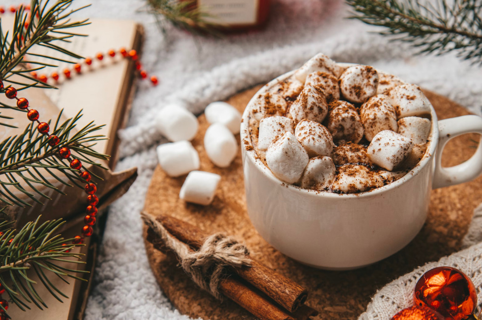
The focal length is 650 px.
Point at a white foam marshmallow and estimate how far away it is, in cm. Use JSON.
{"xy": [318, 66], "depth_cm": 33.2}
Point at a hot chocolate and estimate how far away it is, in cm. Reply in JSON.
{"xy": [340, 127], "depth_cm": 30.8}
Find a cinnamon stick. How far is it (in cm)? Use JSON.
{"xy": [249, 274], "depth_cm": 32.8}
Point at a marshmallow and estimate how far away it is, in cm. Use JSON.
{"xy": [286, 158], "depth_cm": 29.0}
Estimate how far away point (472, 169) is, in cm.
32.9
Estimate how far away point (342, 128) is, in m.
0.308
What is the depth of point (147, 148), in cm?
43.1
